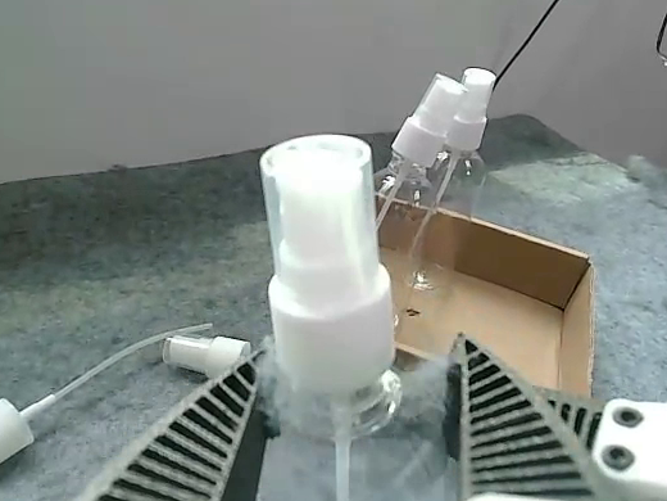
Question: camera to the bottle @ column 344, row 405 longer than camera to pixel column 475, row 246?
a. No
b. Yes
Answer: a

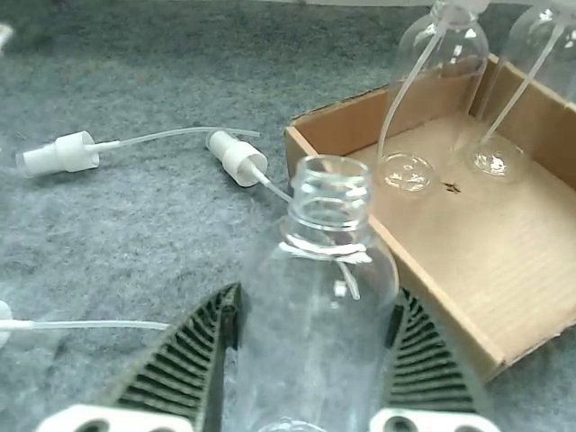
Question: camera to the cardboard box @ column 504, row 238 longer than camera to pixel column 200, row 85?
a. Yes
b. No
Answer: b

